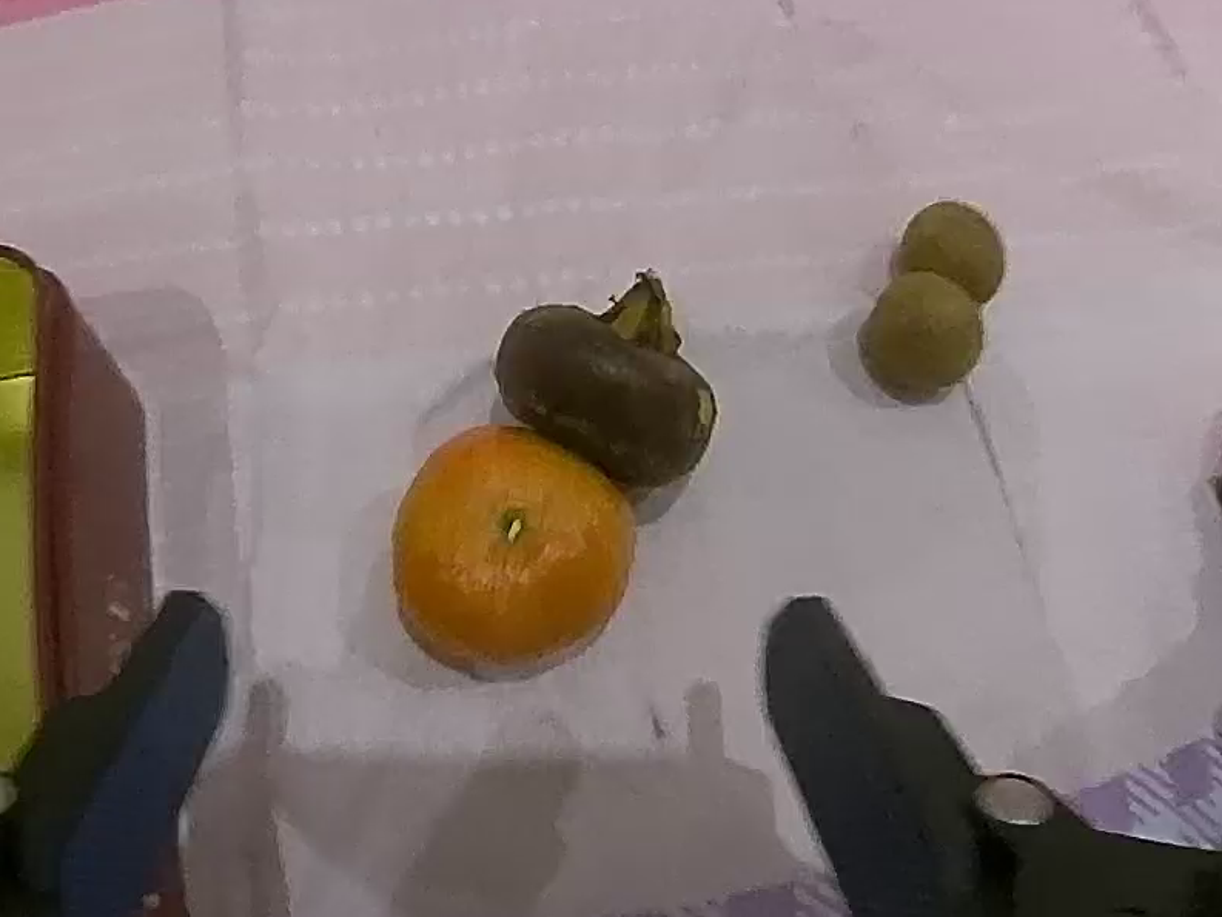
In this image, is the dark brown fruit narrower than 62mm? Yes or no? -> yes
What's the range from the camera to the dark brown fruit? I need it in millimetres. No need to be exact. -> about 154mm
